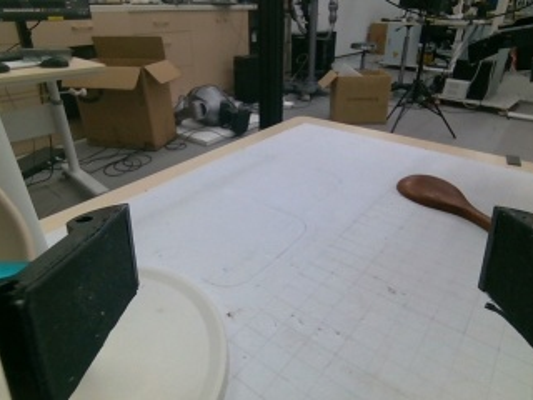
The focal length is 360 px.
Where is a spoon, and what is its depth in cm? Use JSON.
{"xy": [425, 189], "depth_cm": 47.2}
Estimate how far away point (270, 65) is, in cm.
149.9
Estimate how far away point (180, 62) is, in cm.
303.6
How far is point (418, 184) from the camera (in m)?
0.486
